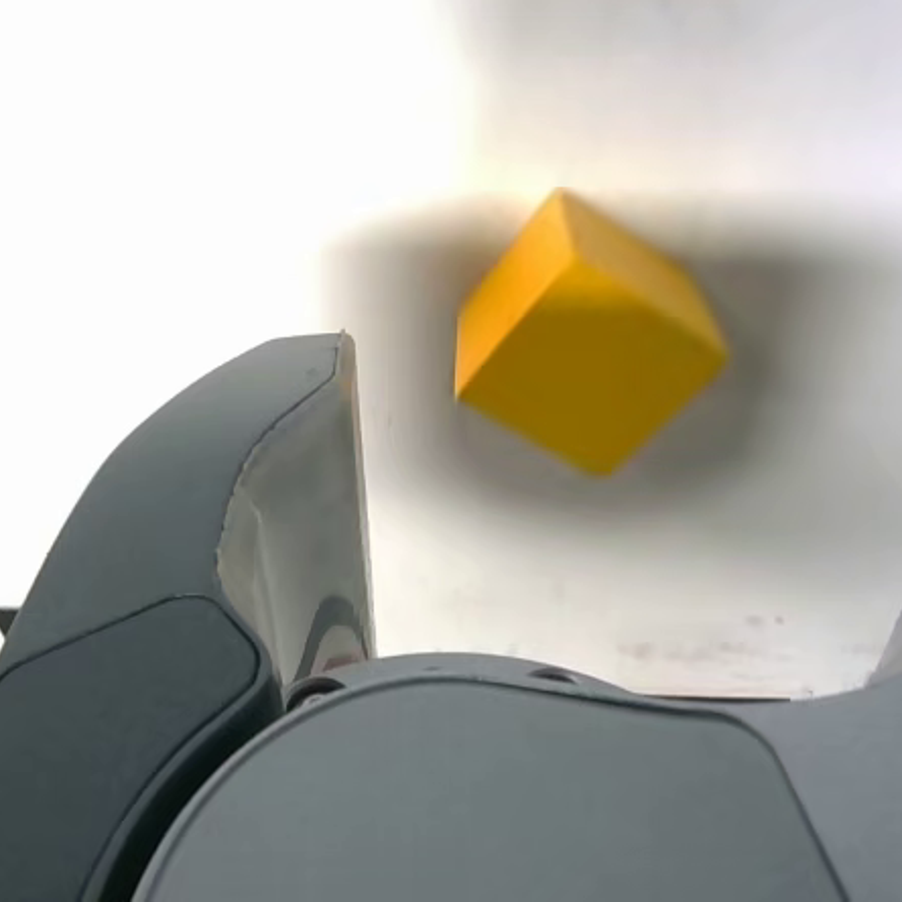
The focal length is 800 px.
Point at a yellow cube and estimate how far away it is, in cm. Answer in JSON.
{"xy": [588, 342], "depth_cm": 15.9}
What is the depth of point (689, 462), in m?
0.22
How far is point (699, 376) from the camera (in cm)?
16.0
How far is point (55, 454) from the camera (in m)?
0.25
